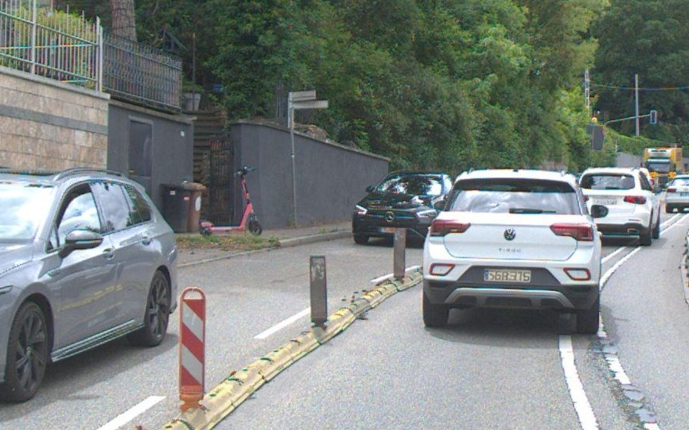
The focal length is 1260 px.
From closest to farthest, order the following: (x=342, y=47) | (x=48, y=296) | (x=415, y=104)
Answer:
(x=48, y=296), (x=342, y=47), (x=415, y=104)

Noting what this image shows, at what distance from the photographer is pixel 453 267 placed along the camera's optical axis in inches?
459

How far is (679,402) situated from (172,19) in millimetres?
23929

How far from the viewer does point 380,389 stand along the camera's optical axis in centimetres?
909

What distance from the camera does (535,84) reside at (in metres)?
63.9

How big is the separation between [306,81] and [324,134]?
5.62 meters

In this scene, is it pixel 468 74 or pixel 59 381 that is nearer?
pixel 59 381

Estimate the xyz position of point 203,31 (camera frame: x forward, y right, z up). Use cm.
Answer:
(3630, -401, 501)

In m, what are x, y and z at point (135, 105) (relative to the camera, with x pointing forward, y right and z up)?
(24.17, -3.94, 1.98)

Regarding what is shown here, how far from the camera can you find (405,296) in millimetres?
15704

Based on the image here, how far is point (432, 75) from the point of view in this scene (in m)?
41.6

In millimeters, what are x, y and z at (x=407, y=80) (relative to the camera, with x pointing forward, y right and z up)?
(39154, 1975, 4003)

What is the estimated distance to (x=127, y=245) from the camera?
10.3 metres

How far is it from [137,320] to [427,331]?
314cm

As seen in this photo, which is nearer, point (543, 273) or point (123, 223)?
point (123, 223)

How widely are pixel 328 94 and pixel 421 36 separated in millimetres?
13913

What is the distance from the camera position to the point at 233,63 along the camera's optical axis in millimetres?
29038

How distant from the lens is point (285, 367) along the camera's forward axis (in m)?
9.75

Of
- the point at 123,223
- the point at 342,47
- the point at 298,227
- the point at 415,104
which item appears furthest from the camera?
the point at 415,104

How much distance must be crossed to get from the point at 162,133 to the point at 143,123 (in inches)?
32.4

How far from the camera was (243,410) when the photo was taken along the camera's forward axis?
8112mm

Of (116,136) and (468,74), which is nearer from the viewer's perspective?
(116,136)

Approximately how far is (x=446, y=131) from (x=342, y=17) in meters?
8.18
